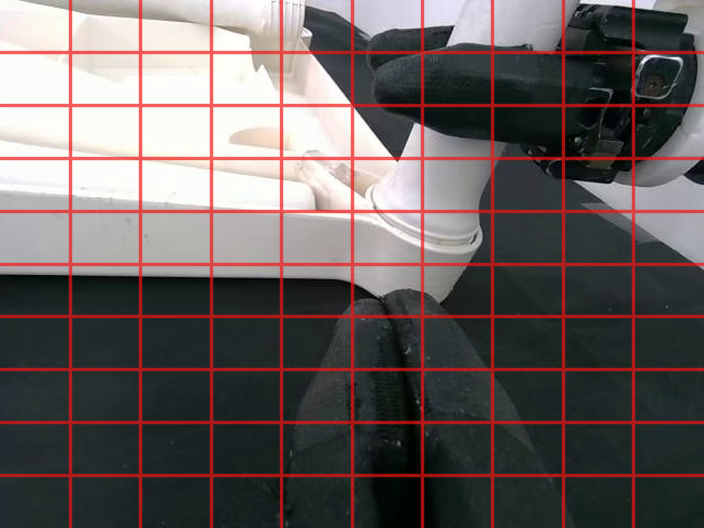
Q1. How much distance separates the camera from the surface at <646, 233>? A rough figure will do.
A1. 39 cm

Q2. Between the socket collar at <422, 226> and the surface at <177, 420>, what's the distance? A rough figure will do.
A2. 12 cm

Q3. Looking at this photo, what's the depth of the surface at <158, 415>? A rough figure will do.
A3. 15 cm

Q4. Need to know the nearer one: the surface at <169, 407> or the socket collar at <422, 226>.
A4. the surface at <169, 407>

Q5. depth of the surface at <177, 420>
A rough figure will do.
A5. 15 cm

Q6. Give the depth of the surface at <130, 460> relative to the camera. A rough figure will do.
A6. 14 cm

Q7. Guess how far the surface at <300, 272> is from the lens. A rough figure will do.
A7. 20 cm

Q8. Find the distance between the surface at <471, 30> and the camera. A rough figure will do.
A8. 15 cm

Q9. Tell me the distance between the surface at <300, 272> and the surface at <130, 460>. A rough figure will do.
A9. 10 cm

